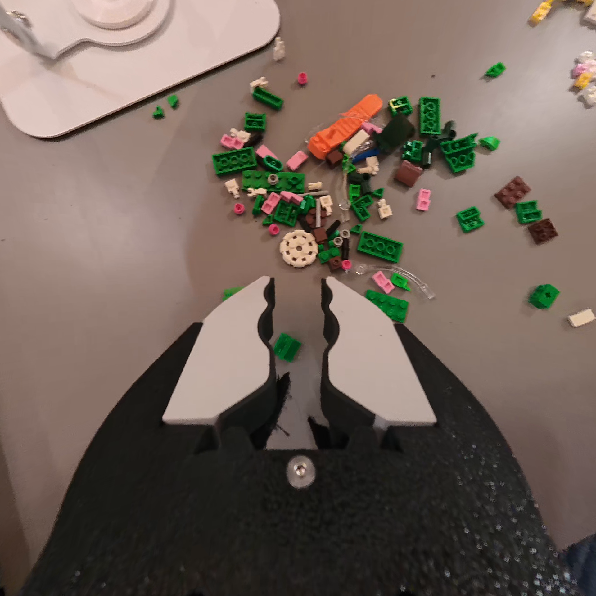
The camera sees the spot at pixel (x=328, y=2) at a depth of 213 mm.
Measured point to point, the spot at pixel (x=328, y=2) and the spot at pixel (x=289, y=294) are 253 mm apart.
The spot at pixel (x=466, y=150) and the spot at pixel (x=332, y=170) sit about 107 mm from each other.
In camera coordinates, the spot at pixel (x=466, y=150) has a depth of 198 mm.
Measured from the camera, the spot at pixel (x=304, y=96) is 204 mm away.
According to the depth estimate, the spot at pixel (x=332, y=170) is 199 mm from the camera.
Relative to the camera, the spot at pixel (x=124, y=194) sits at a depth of 190 mm.
